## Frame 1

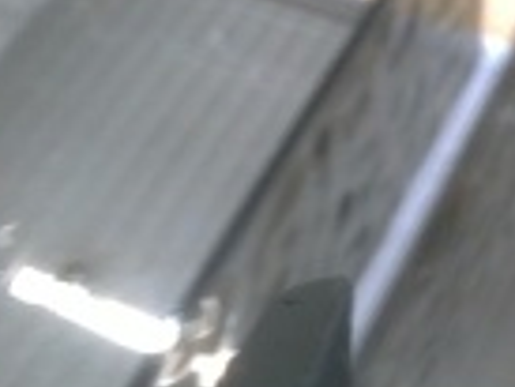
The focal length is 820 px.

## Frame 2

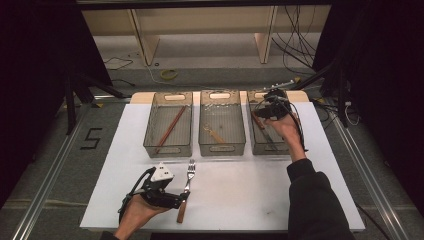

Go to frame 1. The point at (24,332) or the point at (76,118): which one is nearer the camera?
the point at (24,332)
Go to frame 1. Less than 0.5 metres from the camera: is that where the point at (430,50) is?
yes
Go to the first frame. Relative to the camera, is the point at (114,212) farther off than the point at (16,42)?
no
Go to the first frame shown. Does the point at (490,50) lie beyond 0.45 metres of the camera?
no
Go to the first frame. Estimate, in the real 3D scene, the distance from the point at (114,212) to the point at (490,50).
about 0.129 metres
